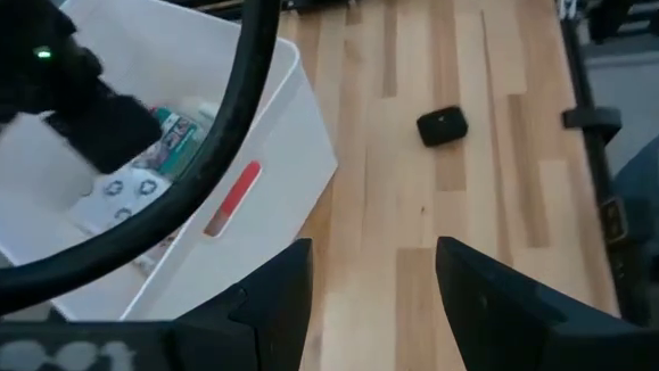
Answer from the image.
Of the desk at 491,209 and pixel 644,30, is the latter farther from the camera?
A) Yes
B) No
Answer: A) Yes
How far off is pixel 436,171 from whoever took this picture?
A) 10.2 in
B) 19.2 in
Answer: B) 19.2 in
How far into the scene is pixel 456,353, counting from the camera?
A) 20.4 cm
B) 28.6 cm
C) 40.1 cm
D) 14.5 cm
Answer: C) 40.1 cm
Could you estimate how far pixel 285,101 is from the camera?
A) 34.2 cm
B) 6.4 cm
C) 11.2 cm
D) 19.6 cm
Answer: A) 34.2 cm
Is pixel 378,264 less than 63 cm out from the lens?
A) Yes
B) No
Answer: A) Yes
